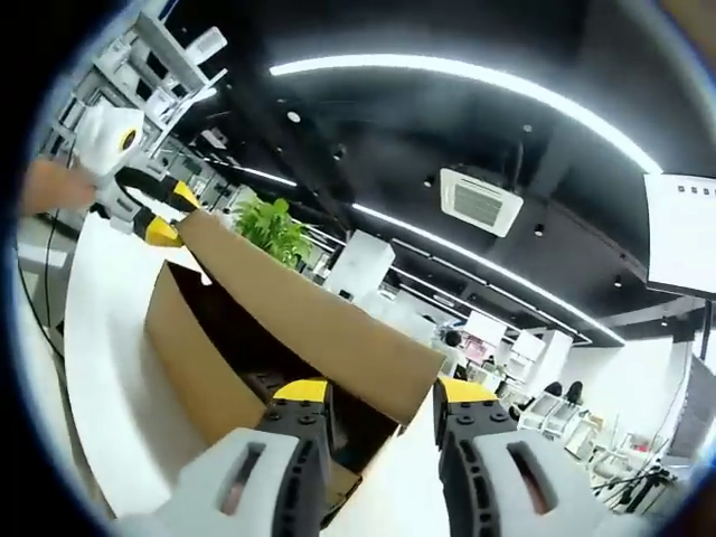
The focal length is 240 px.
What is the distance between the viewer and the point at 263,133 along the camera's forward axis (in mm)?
3453

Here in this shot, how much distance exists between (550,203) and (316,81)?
10.036 ft

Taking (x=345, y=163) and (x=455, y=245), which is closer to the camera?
(x=345, y=163)

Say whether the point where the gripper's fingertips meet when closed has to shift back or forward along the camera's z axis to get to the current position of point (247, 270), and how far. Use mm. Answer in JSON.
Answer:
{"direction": "forward", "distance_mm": 30}

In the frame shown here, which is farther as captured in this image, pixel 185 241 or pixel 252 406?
pixel 185 241

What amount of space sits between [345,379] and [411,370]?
0.104 ft

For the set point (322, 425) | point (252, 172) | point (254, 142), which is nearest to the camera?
point (322, 425)

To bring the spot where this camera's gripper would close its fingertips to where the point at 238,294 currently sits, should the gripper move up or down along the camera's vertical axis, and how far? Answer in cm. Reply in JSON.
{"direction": "up", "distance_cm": 4.0}

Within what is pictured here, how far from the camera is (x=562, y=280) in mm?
3078

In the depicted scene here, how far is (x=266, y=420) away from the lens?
6.4 cm

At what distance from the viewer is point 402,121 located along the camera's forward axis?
2.199 metres

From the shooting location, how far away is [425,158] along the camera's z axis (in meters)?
2.579

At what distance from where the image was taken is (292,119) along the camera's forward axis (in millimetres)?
2835

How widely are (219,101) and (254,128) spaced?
0.991 meters

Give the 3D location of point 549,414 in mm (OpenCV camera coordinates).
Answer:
(2189, 1797, 1944)

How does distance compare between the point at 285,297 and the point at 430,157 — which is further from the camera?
the point at 430,157

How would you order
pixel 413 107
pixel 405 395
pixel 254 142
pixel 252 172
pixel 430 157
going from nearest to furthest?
pixel 405 395
pixel 413 107
pixel 430 157
pixel 254 142
pixel 252 172

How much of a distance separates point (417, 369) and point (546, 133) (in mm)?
2342

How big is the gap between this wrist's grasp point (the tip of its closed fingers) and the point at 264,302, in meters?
0.091

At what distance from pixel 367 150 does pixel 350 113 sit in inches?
25.10

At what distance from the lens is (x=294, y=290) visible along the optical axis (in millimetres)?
141

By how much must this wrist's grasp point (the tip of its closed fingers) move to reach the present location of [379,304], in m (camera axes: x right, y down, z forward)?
(0.008, 0.129, 1.197)

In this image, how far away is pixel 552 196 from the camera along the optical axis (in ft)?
6.449

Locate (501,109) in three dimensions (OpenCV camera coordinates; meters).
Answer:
(1.093, -1.425, 1.467)

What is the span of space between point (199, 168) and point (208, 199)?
1011mm

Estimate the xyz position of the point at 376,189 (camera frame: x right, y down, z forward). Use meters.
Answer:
(0.001, -1.373, 3.749)

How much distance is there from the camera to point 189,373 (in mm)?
127
